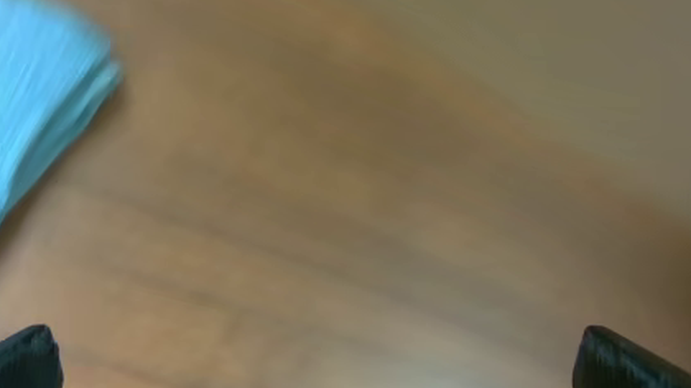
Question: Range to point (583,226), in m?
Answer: 0.572

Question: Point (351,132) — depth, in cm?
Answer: 44.3

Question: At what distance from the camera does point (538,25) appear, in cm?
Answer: 43.8

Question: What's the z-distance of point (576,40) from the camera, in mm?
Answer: 444

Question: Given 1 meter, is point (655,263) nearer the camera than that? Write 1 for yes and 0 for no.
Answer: 1

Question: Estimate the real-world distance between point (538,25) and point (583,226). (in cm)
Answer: 23.6

